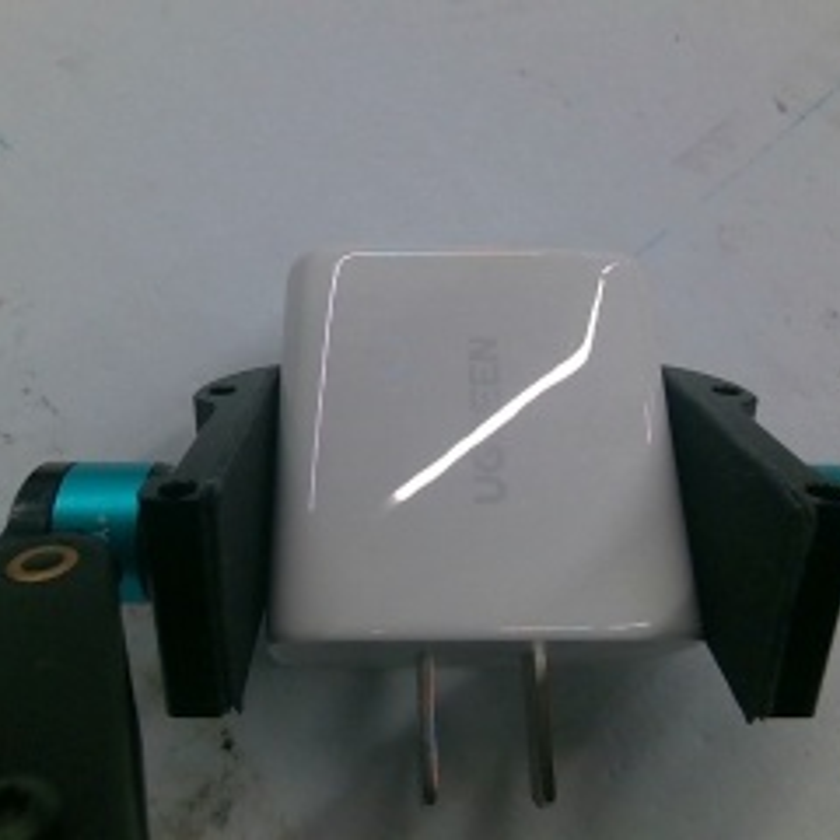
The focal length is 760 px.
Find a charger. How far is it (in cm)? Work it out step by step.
Position in the image: (484, 540)
Endpoints: (278, 528), (680, 528)
Size in pixels = 680 - 278 = 402 px
Actual size ≈ 4.3 cm
Distance = focal length × actual size / size in pixels = 760 × 4.3 / 402 = 8.1 cm
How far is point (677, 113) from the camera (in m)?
0.144
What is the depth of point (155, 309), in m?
0.121
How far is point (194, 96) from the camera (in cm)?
14.0
